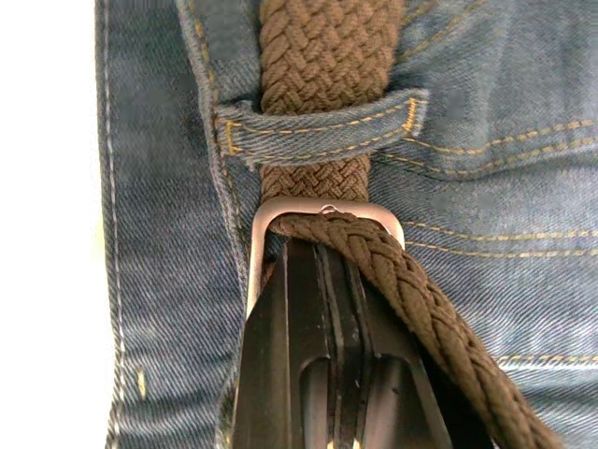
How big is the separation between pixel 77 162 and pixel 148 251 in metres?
0.032

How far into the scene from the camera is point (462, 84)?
93 millimetres

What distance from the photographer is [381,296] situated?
6.4 centimetres

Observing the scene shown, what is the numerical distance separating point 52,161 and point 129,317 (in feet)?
0.155

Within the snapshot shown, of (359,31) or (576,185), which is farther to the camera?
(576,185)

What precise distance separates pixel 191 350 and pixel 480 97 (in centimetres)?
10.3

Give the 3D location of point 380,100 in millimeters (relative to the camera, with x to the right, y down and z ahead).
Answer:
(18, -27, 81)

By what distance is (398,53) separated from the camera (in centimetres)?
8.5

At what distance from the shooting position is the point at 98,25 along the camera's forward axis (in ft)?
0.291

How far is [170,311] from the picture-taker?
0.321 feet

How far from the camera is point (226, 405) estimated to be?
0.097m

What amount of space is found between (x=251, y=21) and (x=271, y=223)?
44mm

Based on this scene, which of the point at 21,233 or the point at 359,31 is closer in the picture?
the point at 359,31

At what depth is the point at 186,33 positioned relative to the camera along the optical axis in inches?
3.06

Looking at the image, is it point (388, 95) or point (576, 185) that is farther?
point (576, 185)

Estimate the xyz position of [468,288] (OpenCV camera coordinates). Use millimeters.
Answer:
(47, 19, 103)

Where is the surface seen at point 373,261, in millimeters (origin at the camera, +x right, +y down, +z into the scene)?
(13, 8, 67)

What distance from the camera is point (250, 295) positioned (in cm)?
8.8

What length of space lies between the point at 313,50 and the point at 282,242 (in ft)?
0.142

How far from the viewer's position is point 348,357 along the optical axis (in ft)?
0.186

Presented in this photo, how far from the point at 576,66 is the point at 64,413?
0.584ft
